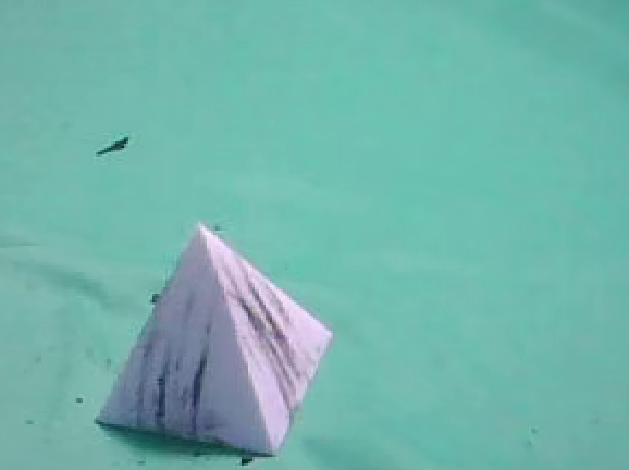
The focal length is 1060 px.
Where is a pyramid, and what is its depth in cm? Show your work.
Pixel: (227, 355)
Opposite edges: (185, 439), (266, 280)
Size in pixels = √((266 − 185)² + (439 − 280)²) = 178 px
Physical size ≈ 5.4 cm
Distance = focal length × physical size / size in pixels = 1060 × 5.4 / 178 = 32.2 cm
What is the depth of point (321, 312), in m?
0.367
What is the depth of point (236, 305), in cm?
31.2
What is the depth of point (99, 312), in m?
0.370
